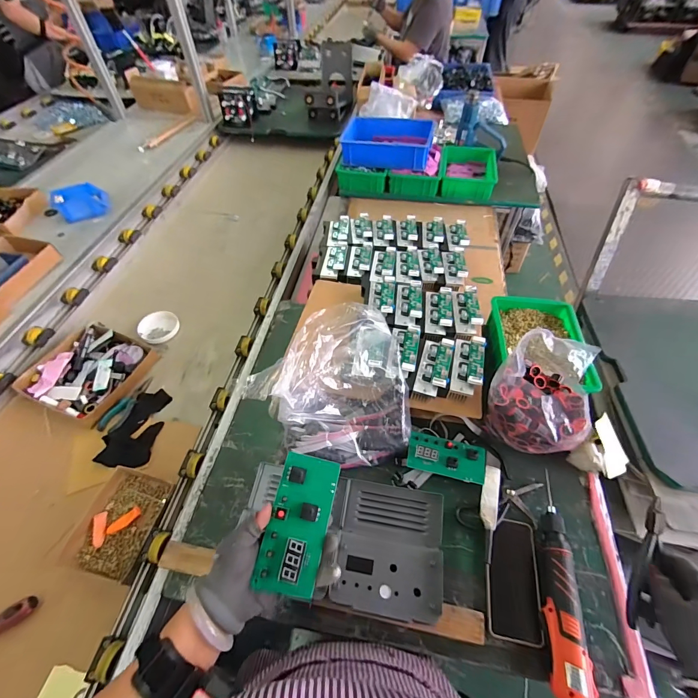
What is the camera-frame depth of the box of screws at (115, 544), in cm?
64.7
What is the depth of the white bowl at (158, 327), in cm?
95.5
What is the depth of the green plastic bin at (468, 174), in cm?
122.5
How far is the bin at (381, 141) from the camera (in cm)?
121.5
